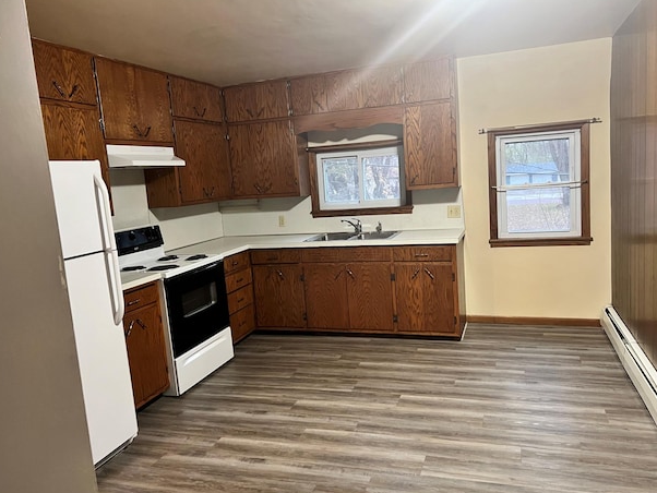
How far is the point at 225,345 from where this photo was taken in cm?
392

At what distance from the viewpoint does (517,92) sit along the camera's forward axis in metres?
4.09

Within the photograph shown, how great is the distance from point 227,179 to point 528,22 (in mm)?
2797

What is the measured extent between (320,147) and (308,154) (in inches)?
5.4

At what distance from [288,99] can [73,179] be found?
96.0 inches

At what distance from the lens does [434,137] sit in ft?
13.5

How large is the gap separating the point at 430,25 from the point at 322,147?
5.81 ft

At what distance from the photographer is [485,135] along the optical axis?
4232 mm

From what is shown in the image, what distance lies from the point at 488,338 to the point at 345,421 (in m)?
1.71

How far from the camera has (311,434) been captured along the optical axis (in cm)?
278

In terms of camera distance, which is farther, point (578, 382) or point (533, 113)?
point (533, 113)

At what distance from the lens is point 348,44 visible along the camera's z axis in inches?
136

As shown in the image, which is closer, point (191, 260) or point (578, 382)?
point (578, 382)

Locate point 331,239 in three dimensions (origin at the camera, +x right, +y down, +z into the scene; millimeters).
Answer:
(25, -65, 4590)

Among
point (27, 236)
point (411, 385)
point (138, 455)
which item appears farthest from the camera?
point (411, 385)

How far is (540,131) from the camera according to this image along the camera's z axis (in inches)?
161

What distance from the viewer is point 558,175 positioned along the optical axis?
4.12 m

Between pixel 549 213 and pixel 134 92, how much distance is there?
133 inches

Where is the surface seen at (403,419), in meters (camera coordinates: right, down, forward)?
(0.42, 0.98, 2.86)

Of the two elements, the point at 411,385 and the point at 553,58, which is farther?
the point at 553,58

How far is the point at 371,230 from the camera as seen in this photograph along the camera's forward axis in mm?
4672

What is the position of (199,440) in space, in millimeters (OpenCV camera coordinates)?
(-719, 1077, 2813)

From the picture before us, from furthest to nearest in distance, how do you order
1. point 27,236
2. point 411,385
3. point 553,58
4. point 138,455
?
1. point 553,58
2. point 411,385
3. point 138,455
4. point 27,236
